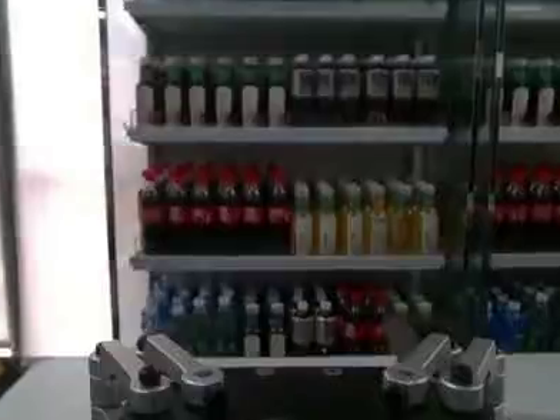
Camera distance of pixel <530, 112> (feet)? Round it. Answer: 5 ft.
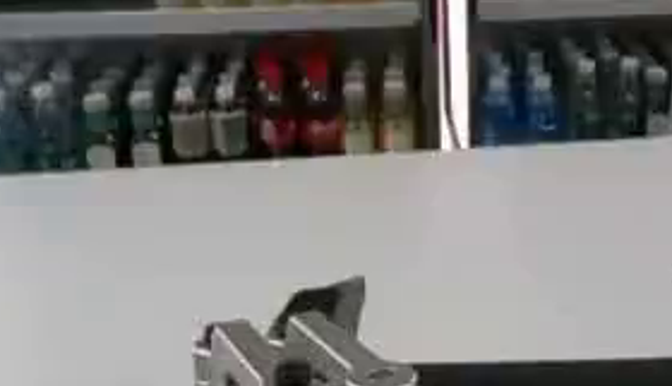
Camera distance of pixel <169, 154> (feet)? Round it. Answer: 5 ft.
